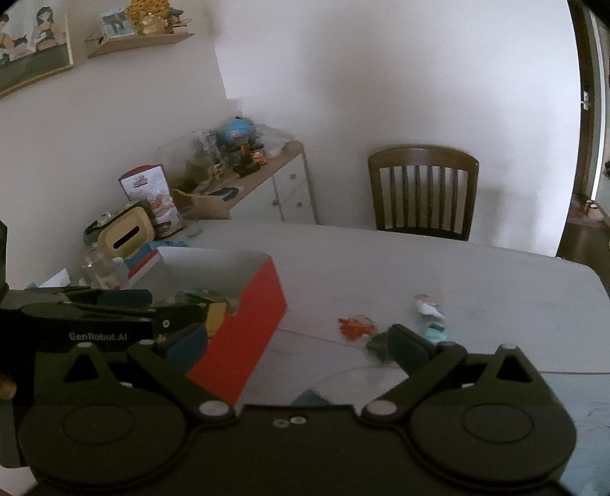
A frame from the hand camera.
The distance from the camera to point (316, 191) comes out to 134 centimeters.
Judging by eye, point (222, 364) is 31 centimeters from the camera.
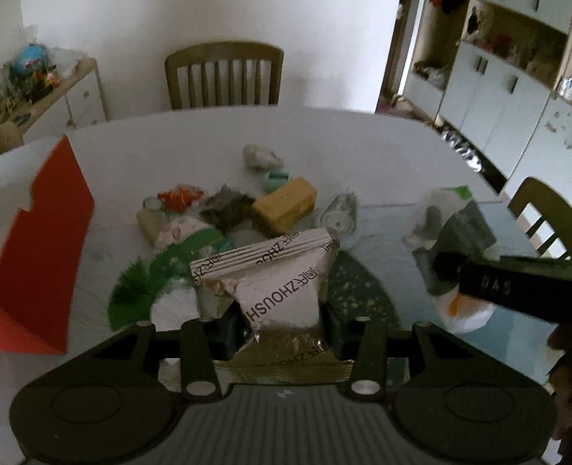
The distance from the camera to point (146, 54) comes out to 84 centimeters.
Judging by eye, point (405, 112) is 246 centimeters from the camera.
